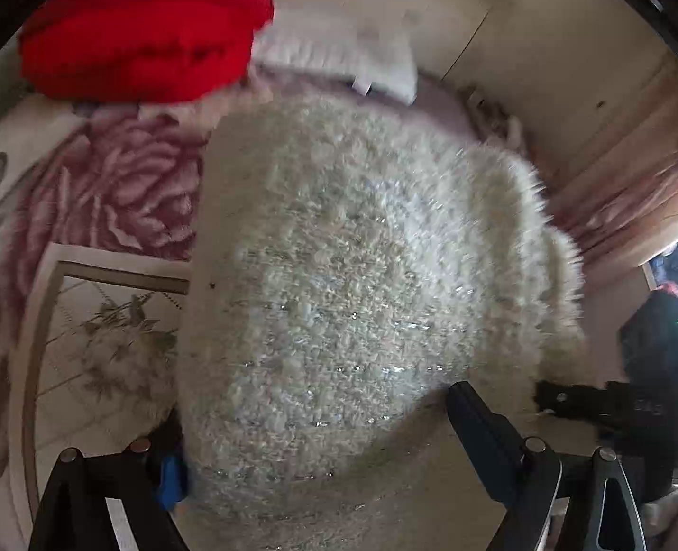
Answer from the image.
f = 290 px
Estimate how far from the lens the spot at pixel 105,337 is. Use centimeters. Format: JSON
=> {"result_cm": 25.5}
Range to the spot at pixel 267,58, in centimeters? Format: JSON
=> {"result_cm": 58.6}
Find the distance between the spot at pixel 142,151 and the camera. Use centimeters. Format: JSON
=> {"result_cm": 38.8}
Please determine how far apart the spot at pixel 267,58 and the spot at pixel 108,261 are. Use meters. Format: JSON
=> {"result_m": 0.635}
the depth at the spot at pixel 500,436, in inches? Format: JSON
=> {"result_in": 2.7}
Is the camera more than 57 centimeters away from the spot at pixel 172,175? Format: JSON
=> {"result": false}
